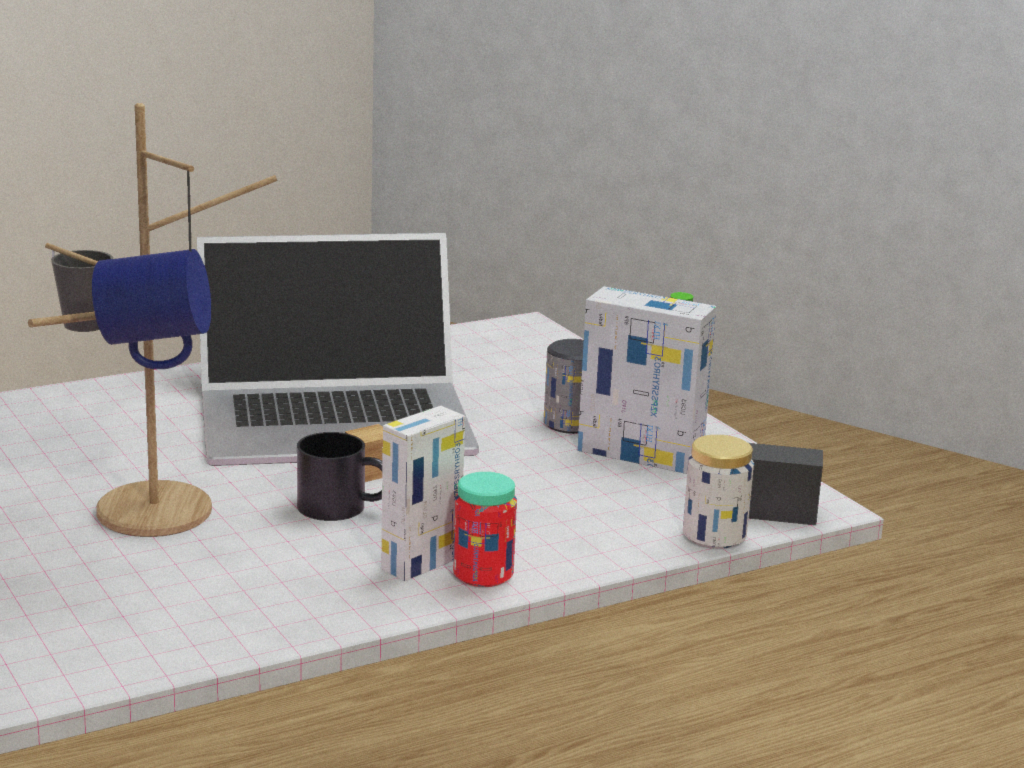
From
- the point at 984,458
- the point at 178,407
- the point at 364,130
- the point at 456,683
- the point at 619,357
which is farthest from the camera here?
the point at 364,130

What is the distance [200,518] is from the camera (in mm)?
2075

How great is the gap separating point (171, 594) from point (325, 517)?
0.242 metres

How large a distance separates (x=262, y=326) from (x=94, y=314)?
1.714ft

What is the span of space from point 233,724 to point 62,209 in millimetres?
1660

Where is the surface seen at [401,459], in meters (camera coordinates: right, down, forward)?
(-0.118, 0.081, 1.923)

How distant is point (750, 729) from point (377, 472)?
1.486 metres

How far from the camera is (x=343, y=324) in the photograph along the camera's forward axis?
2.480 m

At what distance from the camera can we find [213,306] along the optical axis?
245.0 centimetres

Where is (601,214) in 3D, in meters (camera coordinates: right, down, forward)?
(0.256, -0.486, 5.149)

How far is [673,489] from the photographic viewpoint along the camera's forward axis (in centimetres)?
222.5

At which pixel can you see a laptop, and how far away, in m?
(322, 339), 2.473 m

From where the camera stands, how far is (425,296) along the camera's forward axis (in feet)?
8.218

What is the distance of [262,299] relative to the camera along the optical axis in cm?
246.3

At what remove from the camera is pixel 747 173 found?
4856 mm

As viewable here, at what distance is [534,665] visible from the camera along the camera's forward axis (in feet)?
11.934

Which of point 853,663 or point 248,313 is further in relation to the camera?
point 853,663
